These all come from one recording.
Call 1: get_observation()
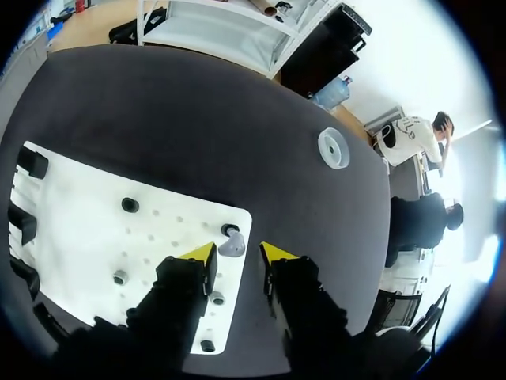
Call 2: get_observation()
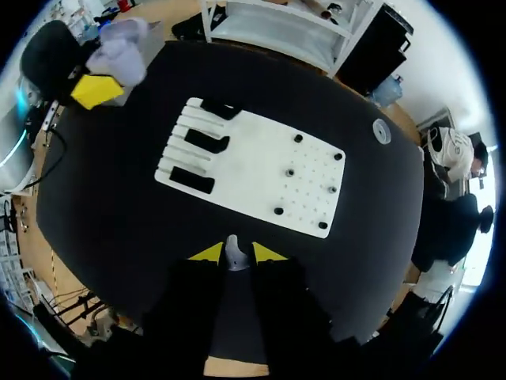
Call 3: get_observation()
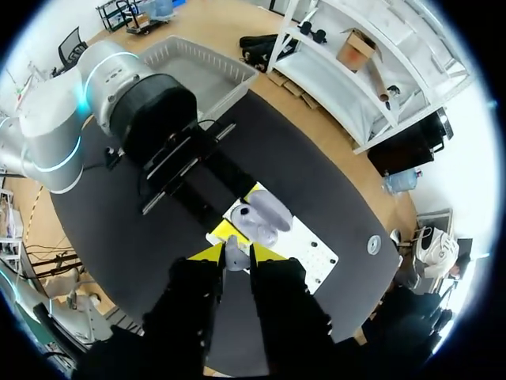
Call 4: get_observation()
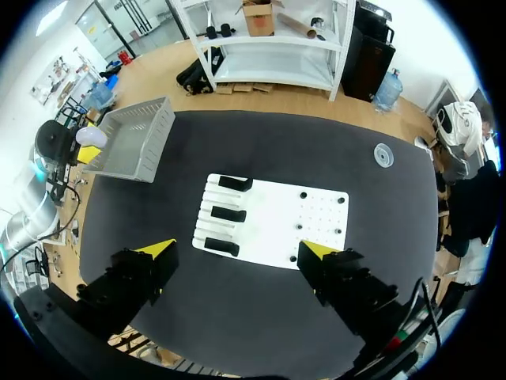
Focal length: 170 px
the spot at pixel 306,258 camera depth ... 10.1 cm
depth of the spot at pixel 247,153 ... 36.3 cm
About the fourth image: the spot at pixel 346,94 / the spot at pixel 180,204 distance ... 169.0 cm
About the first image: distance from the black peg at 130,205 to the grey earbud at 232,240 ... 7.8 cm
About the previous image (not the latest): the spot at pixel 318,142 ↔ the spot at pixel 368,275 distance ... 113.5 cm
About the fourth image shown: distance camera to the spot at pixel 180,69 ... 175.6 cm
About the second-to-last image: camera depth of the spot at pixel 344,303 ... 33.4 cm
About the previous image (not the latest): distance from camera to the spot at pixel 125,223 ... 30.0 cm
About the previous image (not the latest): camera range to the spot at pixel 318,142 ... 126.6 cm
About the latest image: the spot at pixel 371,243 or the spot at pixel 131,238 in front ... The spot at pixel 371,243
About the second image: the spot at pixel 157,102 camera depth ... 26.2 cm
